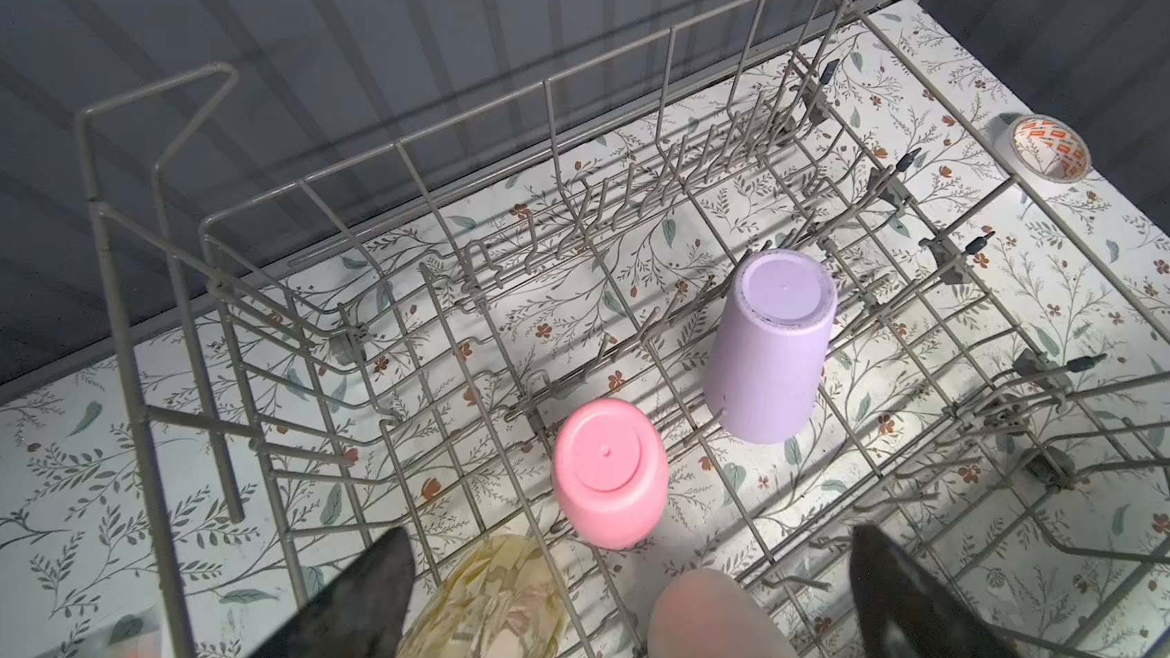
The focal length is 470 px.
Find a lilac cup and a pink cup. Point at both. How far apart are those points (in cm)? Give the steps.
Lilac cup: at (770, 343), depth ≈ 27.0 cm
Pink cup: at (609, 464), depth ≈ 25.5 cm
Gap in the image plane ≈ 11.0 cm
Depth gap = 27.0 - 25.5 = 1.5 cm
Straight-line distance = √(gap in the image plane² + depth gap²) = √(11.0² + 1.5²) = 11.1 cm
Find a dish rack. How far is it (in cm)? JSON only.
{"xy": [992, 415], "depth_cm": 40.0}
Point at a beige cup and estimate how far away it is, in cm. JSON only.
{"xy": [720, 654], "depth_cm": 23.5}
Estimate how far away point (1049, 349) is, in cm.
45.5
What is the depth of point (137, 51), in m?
0.288
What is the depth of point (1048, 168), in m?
0.540
